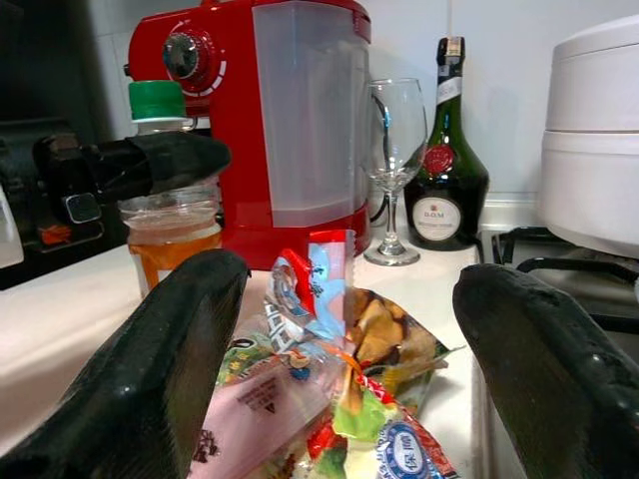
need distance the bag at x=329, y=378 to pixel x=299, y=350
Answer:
1.6 centimetres
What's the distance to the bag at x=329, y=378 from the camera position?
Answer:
15.1 centimetres
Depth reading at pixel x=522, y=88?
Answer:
47.9 centimetres
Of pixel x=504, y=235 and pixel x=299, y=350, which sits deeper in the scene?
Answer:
pixel x=504, y=235
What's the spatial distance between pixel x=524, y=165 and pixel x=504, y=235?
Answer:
11.9 centimetres
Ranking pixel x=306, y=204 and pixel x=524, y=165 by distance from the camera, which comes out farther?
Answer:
pixel x=524, y=165
